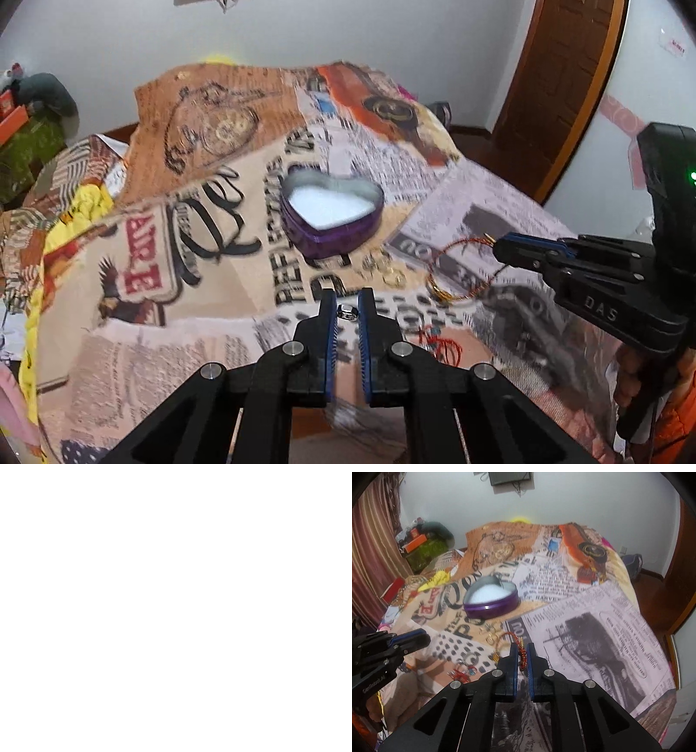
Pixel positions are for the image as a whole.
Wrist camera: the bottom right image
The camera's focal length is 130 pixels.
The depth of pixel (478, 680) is 7.1 centimetres.
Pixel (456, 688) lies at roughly 6.1 centimetres from the camera.
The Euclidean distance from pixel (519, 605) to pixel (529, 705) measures 17.3 centimetres.
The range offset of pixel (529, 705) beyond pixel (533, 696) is 4.0 centimetres.
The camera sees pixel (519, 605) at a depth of 24.5 centimetres.
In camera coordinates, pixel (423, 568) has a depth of 127.5 centimetres.
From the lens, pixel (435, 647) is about 18.3 centimetres away.
